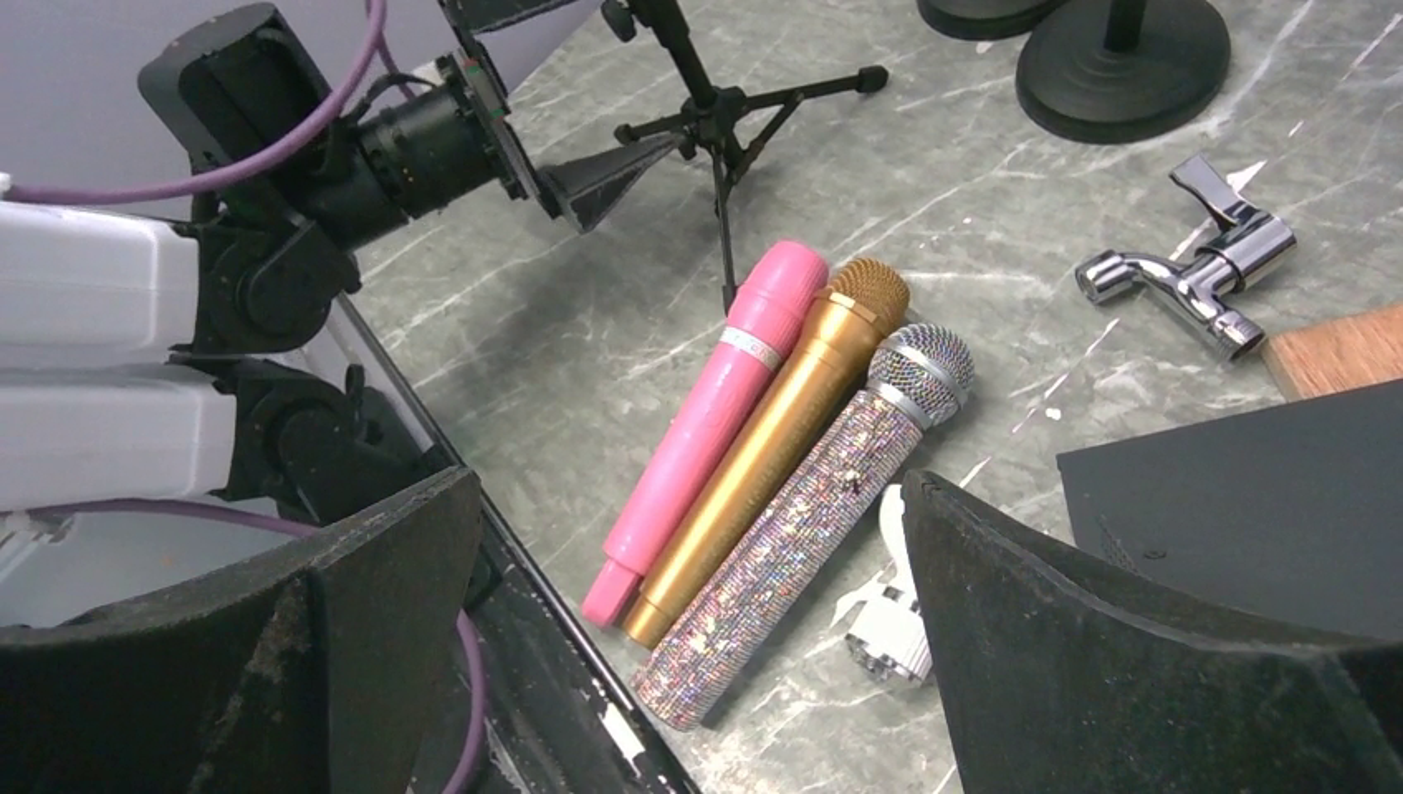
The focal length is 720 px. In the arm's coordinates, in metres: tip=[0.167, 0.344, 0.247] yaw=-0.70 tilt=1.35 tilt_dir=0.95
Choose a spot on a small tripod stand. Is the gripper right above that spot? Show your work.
Small tripod stand: pixel (718, 106)
Where the gripper would land: (868, 627)
Gap right in the image ≈ -0.053 m
Gap up in the image ≈ 0.295 m
Image right, in the arm's axes = (cos(yaw), sin(yaw)) = (cos(-0.70), sin(-0.70)) = (0.765, -0.644)
Image up, in the arm's axes = (-sin(yaw), cos(yaw)) = (0.644, 0.765)
Move = gap right · image right + gap up · image up = -0.053 · (0.765, -0.644) + 0.295 · (0.644, 0.765) = (0.149, 0.260) m
Goal = tip + move = (0.167, 0.344) + (0.149, 0.260) = (0.316, 0.604) m
Length of the move = √(0.149² + 0.260²) = 0.300 m
Lined up (within 0.02 m)? 0.300 ≥ 0.02, so no
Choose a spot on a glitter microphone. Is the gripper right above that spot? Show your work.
Glitter microphone: pixel (909, 401)
Where the gripper would land: (868, 627)
Gap right in the image ≈ 0.031 m
Gap up in the image ≈ 0.102 m
Image right, in the arm's axes = (cos(yaw), sin(yaw)) = (cos(-0.70), sin(-0.70)) = (0.765, -0.644)
Image up, in the arm's axes = (-sin(yaw), cos(yaw)) = (0.644, 0.765)
Move = gap right · image right + gap up · image up = 0.031 · (0.765, -0.644) + 0.102 · (0.644, 0.765) = (0.089, 0.058) m
Goal = tip + move = (0.167, 0.344) + (0.089, 0.058) = (0.256, 0.402) m
Length of the move = √(0.089² + 0.058²) = 0.106 m
Lined up (within 0.02 m)? 0.106 ≥ 0.02, so no
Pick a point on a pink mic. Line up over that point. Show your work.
Pink mic: pixel (781, 285)
Where the gripper would land: (868, 627)
Gap right in the image ≈ -0.027 m
Gap up in the image ≈ 0.180 m
Image right, in the arm's axes = (cos(yaw), sin(yaw)) = (cos(-0.70), sin(-0.70)) = (0.765, -0.644)
Image up, in the arm's axes = (-sin(yaw), cos(yaw)) = (0.644, 0.765)
Move = gap right · image right + gap up · image up = -0.027 · (0.765, -0.644) + 0.180 · (0.644, 0.765) = (0.095, 0.155) m
Goal = tip + move = (0.167, 0.344) + (0.095, 0.155) = (0.262, 0.499) m
Length of the move = √(0.095² + 0.155²) = 0.182 m
Lined up already (within 0.02 m)? 0.182 ≥ 0.02, so no
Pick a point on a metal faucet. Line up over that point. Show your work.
Metal faucet: pixel (1240, 255)
Where the gripper would land: (868, 627)
Gap right in the image ≈ 0.188 m
Gap up in the image ≈ 0.157 m
Image right, in the arm's axes = (cos(yaw), sin(yaw)) = (cos(-0.70), sin(-0.70)) = (0.765, -0.644)
Image up, in the arm's axes = (-sin(yaw), cos(yaw)) = (0.644, 0.765)
Move = gap right · image right + gap up · image up = 0.188 · (0.765, -0.644) + 0.157 · (0.644, 0.765) = (0.245, -0.001) m
Goal = tip + move = (0.167, 0.344) + (0.245, -0.001) = (0.412, 0.343) m
Length of the move = √(0.245² + (-0.001)²) = 0.245 m
Lined up already (within 0.02 m)? 0.245 ≥ 0.02, so no
